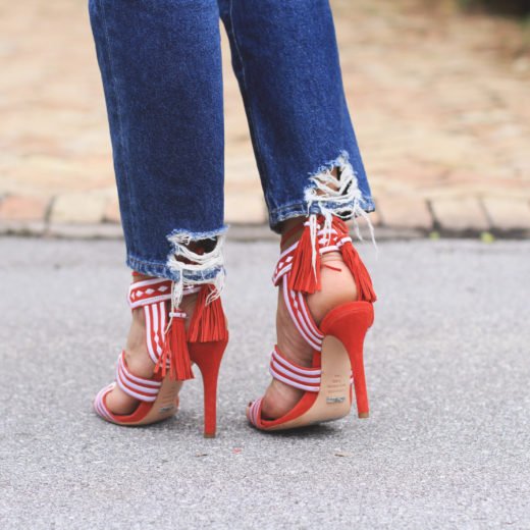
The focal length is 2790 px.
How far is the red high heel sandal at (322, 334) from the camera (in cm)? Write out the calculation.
Edge pixels: (321, 215), (306, 426)
True span ≈ 22.4 cm
Apparent span = √((321 − 306)² + (426 − 215)²) = 212 px
Distance = focal length × true span ÷ apparent span = 2790 × 22.4 ÷ 212 = 294.8 cm
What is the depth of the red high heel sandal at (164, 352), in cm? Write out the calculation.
Edge pixels: (163, 279), (143, 426)
True span ≈ 15.7 cm
Apparent span = √((163 − 143)² + (426 − 279)²) = 148 px
Distance = focal length × true span ÷ apparent span = 2790 × 15.7 ÷ 148 = 296.0 cm
